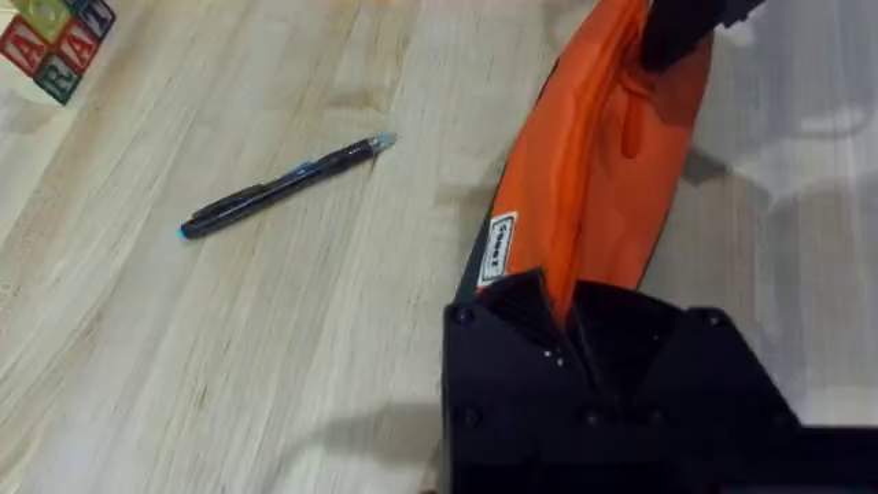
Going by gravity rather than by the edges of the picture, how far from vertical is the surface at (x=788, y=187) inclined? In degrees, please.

90 degrees

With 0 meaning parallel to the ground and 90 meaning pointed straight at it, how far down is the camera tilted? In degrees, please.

65 degrees

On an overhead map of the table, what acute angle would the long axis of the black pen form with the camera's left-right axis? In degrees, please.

27 degrees

